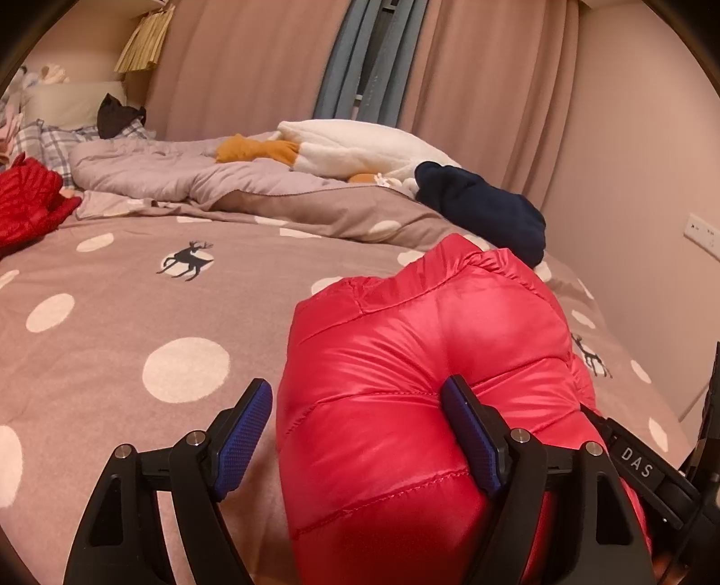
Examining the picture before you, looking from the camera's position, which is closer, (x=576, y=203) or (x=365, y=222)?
(x=365, y=222)

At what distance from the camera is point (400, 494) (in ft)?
0.214

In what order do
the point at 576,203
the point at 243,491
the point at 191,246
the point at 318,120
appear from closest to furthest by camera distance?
the point at 243,491 → the point at 191,246 → the point at 318,120 → the point at 576,203

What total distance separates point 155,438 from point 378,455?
146 mm

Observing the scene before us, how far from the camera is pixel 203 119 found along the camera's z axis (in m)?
1.084

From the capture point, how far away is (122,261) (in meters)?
0.269

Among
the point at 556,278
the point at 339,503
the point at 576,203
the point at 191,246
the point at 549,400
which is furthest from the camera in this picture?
the point at 576,203

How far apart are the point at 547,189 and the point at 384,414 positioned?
170.8 centimetres

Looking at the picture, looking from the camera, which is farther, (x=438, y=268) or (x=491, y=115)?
(x=491, y=115)

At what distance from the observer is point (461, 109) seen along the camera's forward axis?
42.42 inches

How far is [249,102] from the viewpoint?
3.518 ft

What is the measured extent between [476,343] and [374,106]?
132.3cm

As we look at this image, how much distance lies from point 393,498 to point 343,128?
29.90 inches

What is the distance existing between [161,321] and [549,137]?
173.9 centimetres

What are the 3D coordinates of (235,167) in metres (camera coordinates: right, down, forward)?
(-0.257, -0.264, 0.502)

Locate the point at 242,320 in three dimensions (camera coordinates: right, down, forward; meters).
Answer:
(-0.110, 0.025, 0.246)

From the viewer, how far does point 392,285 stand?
0.505ft

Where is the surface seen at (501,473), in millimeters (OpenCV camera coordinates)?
(39, 49, 57)

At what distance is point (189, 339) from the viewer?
0.673 ft

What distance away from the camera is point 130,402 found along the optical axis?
0.439 feet

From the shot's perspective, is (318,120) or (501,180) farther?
(501,180)

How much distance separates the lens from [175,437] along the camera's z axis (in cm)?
12.8

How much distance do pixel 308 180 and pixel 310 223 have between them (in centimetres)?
8.8
